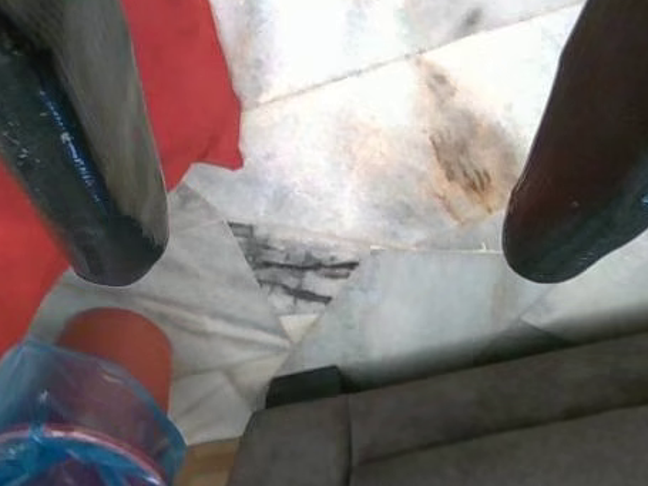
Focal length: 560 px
Given point (322, 80) and point (577, 297), return the one closer to the camera.
Answer:
Point (322, 80).
Find the depth of point (363, 332). [centimeters]
Answer:
Around 95.1 cm.
What's the spatial distance between point (322, 80) and point (363, 332), in centimeters?
Answer:
Around 44.1 cm.
How far back from the lens is point (100, 332), in centimeters?
Answer:
Around 83.6 cm.
what depth is point (314, 308) at
[centimeters]
Answer:
Around 91.4 cm.
